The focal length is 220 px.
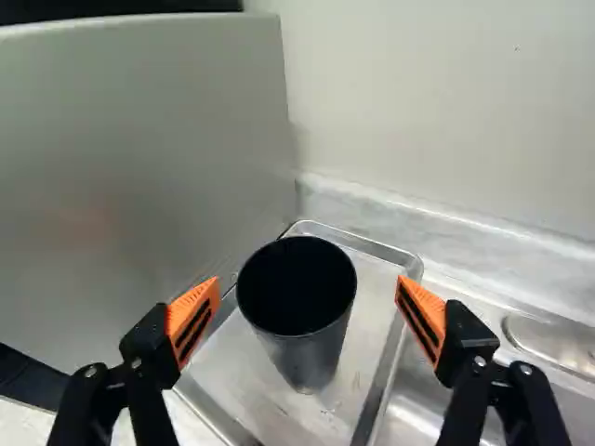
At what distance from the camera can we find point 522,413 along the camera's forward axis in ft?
0.28

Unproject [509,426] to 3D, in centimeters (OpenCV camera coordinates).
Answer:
(9.1, 8.7, 9.4)

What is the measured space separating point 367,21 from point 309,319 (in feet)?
1.20

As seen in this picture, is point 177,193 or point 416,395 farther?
point 416,395

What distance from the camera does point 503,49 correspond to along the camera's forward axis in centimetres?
22.2

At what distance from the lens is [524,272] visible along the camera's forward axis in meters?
0.32

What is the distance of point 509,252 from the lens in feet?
1.02

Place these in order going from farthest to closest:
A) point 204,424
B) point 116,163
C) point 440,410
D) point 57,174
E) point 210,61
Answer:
1. point 440,410
2. point 204,424
3. point 210,61
4. point 116,163
5. point 57,174

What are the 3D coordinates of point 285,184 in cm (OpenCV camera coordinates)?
(-3.3, -7.7, 36.5)

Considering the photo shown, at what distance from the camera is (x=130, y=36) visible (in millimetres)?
144

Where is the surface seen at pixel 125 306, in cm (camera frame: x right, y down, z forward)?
(-16.2, 6.7, 19.6)

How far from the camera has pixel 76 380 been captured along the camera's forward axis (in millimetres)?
95

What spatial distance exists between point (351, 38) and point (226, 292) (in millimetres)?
382

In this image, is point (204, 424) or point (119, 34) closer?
point (119, 34)

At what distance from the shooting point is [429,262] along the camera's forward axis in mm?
376

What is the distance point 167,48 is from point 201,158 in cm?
8.5

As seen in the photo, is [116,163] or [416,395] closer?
[116,163]

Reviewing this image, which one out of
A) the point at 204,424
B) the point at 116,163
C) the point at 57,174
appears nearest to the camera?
the point at 57,174

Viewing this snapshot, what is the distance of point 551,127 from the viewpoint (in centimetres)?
23.7

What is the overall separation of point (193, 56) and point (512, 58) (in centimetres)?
31.3

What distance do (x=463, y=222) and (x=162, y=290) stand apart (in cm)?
39.7

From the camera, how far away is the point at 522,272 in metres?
0.32

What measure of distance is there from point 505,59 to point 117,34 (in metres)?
0.35
